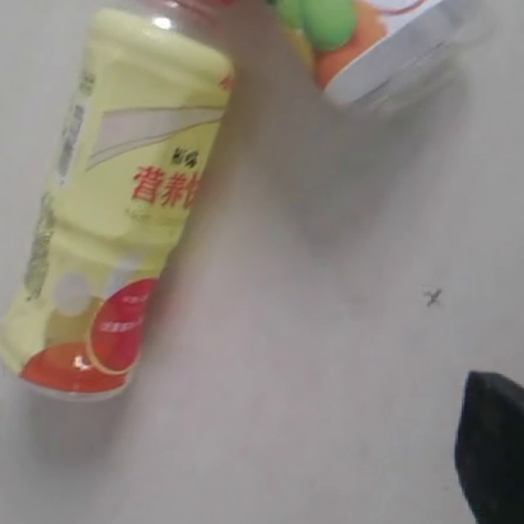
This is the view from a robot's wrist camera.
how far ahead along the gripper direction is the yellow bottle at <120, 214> 0.137 meters.
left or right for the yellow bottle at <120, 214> Left.
